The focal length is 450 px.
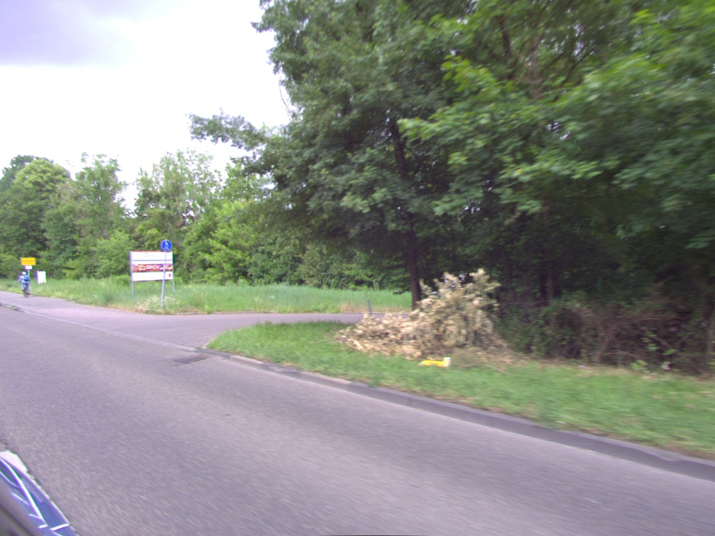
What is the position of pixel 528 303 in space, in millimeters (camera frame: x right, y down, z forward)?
(3502, 711, 8957)

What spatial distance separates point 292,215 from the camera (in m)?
10.5

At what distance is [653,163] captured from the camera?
18.4 ft

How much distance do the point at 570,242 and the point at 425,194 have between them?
2.88 m

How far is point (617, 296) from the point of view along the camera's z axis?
7.89 metres

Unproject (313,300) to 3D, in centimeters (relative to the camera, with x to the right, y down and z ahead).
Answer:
(-208, 149, 2131)

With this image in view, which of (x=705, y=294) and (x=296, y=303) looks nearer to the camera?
(x=705, y=294)

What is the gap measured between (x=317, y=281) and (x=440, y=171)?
76.9 ft

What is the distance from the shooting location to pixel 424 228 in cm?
967

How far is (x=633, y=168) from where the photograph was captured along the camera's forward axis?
586 centimetres

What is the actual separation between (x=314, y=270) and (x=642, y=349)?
27.2 meters

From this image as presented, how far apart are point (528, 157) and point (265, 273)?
3419 cm

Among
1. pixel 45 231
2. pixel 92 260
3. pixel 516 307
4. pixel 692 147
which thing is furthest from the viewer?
pixel 45 231

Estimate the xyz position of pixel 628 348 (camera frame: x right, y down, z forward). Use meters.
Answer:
(4.84, 1.39, 7.75)

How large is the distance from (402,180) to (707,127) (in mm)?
4899

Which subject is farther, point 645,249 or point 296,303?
point 296,303

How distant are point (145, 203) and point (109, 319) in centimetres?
4841

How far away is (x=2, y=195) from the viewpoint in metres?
78.3

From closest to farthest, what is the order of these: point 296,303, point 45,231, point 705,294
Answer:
1. point 705,294
2. point 296,303
3. point 45,231

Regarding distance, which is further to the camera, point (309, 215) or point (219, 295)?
point (219, 295)

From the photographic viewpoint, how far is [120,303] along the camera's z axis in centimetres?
2108

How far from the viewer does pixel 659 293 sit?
7499 millimetres

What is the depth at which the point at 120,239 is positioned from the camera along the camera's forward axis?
2152 inches
